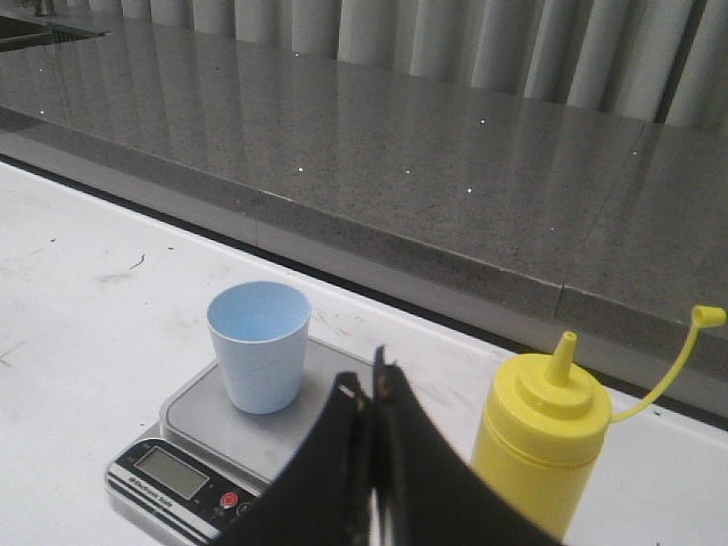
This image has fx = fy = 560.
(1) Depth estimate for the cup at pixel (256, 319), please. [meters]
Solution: 0.435 meters
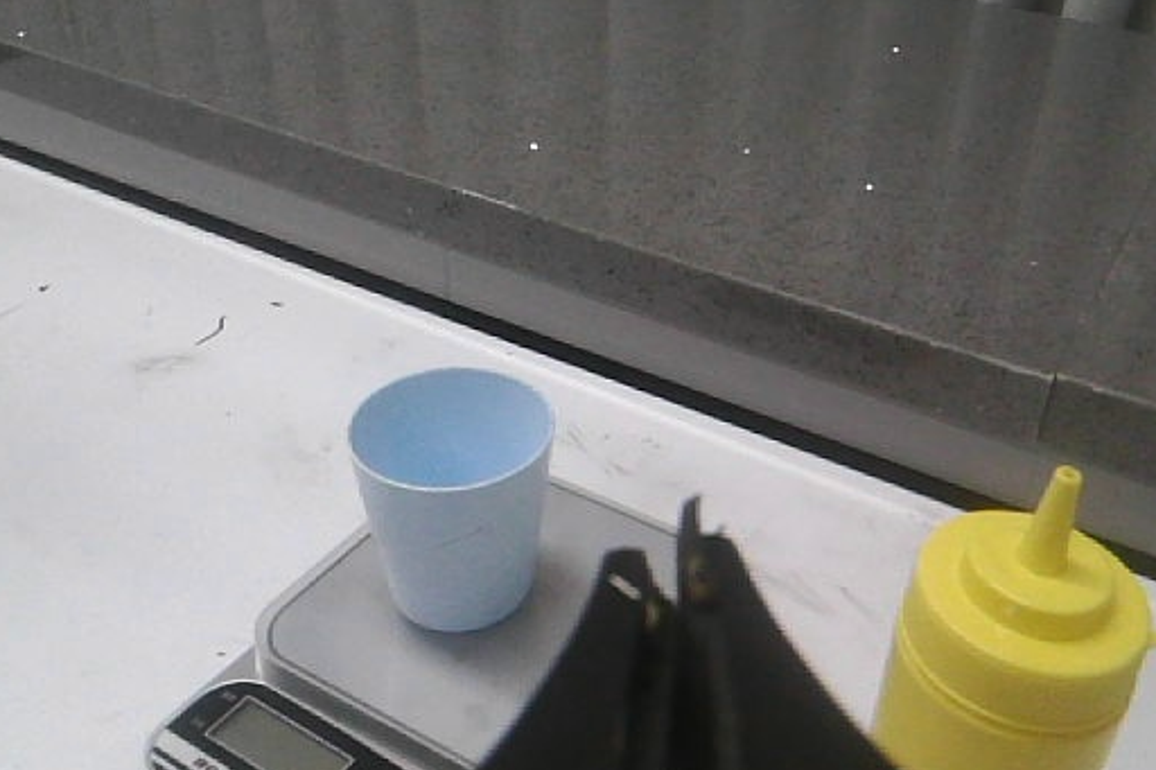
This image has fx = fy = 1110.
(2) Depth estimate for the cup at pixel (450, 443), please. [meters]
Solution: 0.436 meters
